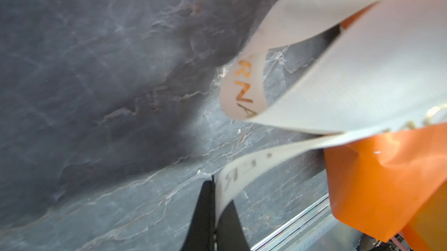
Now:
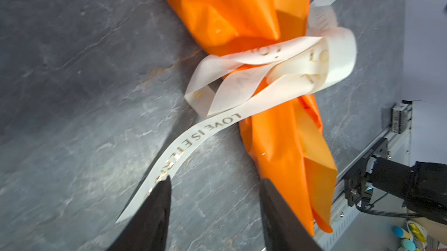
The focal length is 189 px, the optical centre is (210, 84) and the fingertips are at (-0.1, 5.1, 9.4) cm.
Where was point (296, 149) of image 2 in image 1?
[446, 157]
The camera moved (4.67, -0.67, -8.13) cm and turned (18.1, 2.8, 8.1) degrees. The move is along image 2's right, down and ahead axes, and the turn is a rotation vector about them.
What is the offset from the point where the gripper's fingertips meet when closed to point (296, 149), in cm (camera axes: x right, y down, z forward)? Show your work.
Match in image 1: (446, 157)
Lens distortion: small
Without the rotation = (446, 157) rotated by (-18.1, -2.8, -8.1) degrees = (470, 190)
Disparity in x = 470 − 296 = 174 px
Pixels from centre = 470 − 210 = 260 px
Depth = (focal length × move right − pixels from centre × move ahead) ÷ disparity = (189 × 4.67 − 260 × (-8.13)) ÷ 174 = (882.63 − (-2113.8)) ÷ 174 = 2996.43 ÷ 174 = 17.2 cm
Right of the camera ≈ 7.8 cm
Down from the camera ≈ 5.5 cm
From the fingertips = (right, down, depth) − fingertips = (7.8, 5.5, 17.2) − (-0.1, 5.1, 9.4) = (7.9, 0.4, 7.8) cm
Between the fingers? no
